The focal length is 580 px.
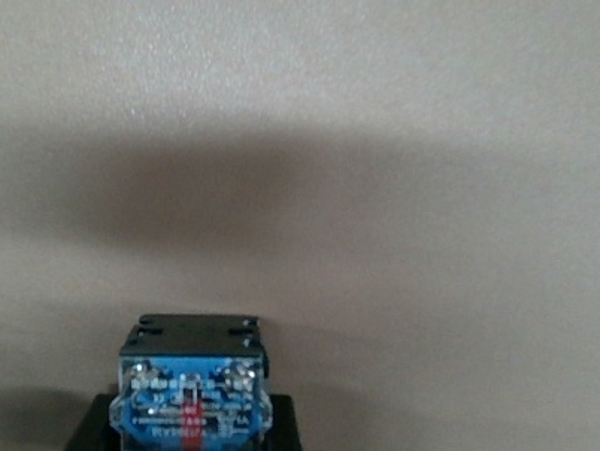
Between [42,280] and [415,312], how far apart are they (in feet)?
0.33

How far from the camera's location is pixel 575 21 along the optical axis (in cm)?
15.2

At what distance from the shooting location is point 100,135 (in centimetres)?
14.6

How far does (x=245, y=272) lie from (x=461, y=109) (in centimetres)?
7.0

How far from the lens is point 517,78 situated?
0.15 meters

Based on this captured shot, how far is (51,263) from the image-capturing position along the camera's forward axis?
150 mm

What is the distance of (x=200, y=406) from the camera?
13.1cm

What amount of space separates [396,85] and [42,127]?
0.09 metres

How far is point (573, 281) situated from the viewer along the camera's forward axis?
0.16 m

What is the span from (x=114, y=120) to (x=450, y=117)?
0.09 metres

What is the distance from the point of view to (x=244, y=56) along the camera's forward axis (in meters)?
0.15

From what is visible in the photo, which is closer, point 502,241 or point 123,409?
point 123,409

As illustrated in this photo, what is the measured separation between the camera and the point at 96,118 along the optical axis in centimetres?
14.5

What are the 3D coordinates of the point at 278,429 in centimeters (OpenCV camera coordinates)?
(-0.5, 4.8, 13.8)

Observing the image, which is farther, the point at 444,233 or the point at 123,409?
the point at 444,233

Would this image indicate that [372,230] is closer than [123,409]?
No

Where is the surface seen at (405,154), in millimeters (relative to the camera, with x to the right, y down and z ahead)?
(27, -18, 154)

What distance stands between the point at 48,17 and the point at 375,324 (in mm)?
118

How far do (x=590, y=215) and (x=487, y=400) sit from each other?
0.06 meters

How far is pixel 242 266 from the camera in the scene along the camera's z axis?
15.5cm

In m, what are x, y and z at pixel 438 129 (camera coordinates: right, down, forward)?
(0.035, -0.025, 0.154)
